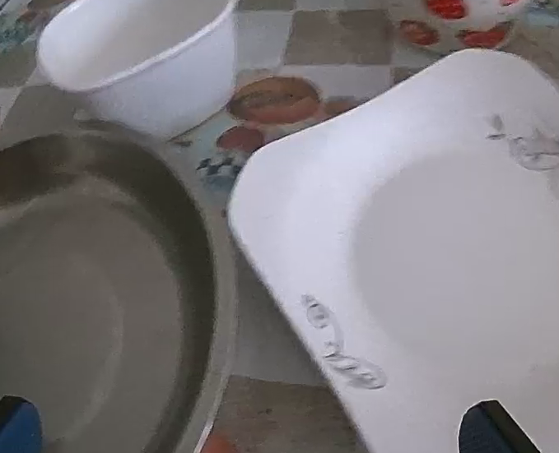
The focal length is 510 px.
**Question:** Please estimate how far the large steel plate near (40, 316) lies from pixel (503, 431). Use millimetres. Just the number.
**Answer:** 214

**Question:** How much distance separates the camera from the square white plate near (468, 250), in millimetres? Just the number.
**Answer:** 201

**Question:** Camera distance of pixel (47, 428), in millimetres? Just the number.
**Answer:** 193

